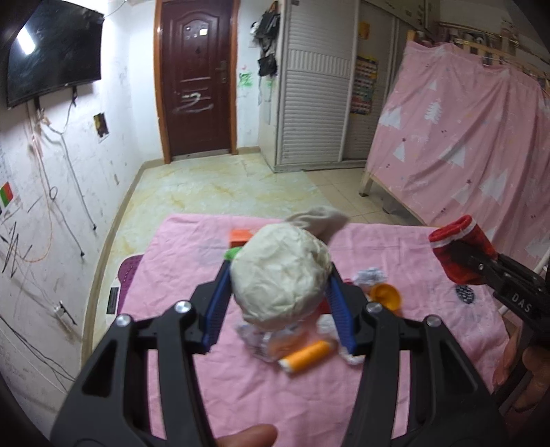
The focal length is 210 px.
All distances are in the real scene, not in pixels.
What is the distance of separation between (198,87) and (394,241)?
237.2 centimetres

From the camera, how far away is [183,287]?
23.7 centimetres

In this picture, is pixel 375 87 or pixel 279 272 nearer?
pixel 279 272

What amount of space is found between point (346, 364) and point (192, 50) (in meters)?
2.553

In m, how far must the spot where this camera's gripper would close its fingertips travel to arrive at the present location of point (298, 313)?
0.044

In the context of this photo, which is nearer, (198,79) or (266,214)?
(266,214)

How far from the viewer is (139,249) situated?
1.210m

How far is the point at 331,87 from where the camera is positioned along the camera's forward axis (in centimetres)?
170.4

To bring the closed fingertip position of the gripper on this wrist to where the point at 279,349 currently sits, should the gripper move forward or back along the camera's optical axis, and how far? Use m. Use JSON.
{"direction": "forward", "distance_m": 0.047}

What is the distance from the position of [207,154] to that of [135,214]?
120.2 centimetres

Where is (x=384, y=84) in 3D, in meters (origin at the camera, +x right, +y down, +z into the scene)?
(1.201, -1.501, 1.835)

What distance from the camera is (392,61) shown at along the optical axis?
5.360ft

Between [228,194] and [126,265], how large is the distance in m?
1.031

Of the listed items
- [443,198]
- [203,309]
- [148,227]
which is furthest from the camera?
[148,227]

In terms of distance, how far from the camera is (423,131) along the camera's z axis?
114.2cm

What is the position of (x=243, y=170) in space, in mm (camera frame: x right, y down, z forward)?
(-357, -486, 2144)

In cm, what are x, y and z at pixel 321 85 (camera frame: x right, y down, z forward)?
(40.0, -121.9, 166.7)

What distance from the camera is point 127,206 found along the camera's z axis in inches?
61.72

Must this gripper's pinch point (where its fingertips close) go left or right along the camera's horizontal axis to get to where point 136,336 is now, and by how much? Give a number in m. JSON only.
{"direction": "left", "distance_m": 0.056}

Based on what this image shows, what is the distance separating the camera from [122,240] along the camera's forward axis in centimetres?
124.5

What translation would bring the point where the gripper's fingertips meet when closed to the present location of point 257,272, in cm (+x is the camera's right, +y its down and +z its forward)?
(-0.9, -0.9, -3.3)

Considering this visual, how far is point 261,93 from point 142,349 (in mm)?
2326

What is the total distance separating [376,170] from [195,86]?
2.012m

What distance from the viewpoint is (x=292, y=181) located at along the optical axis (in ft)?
6.602

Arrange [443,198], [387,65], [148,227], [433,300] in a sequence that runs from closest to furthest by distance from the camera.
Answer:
[433,300] → [443,198] → [148,227] → [387,65]

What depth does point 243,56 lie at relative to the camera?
175.9 centimetres

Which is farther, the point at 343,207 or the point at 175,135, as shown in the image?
the point at 175,135
